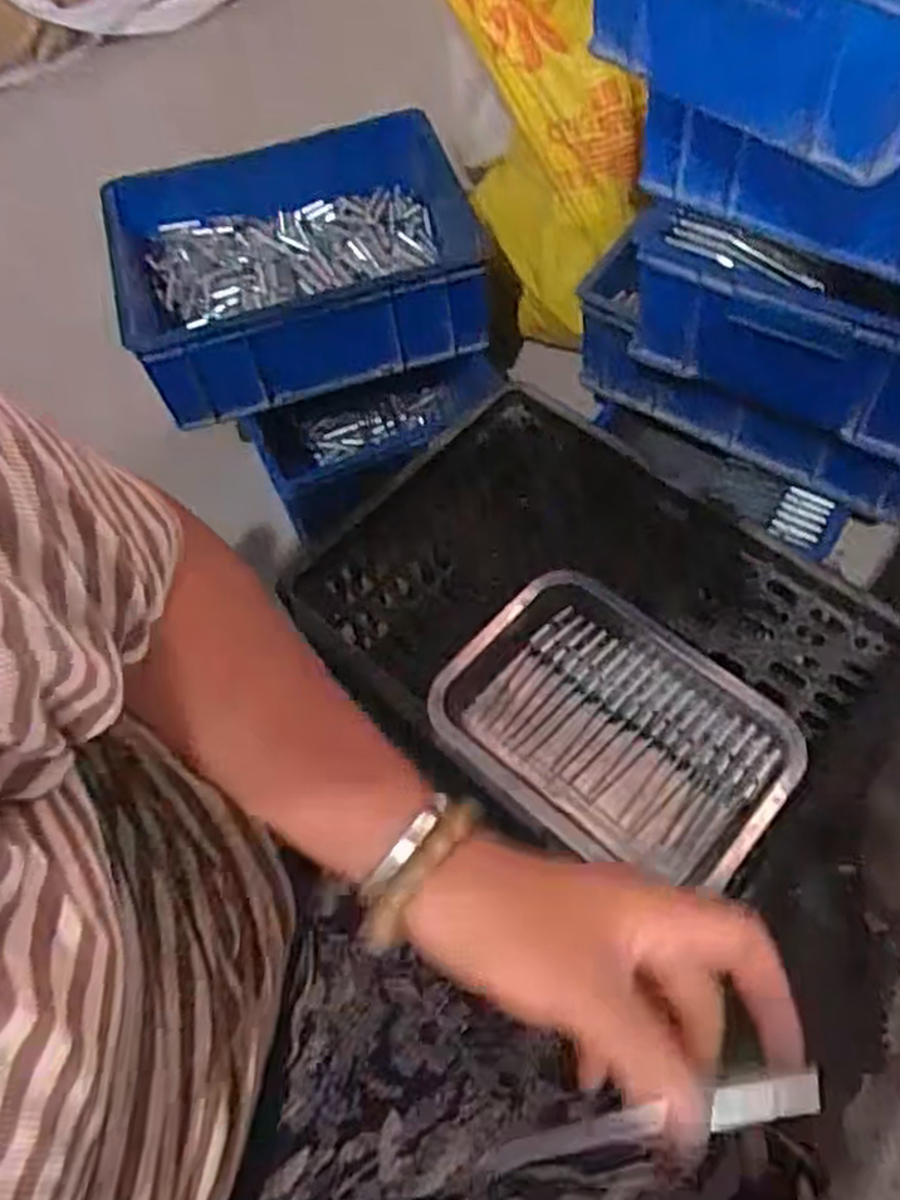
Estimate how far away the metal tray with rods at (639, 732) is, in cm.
69.4
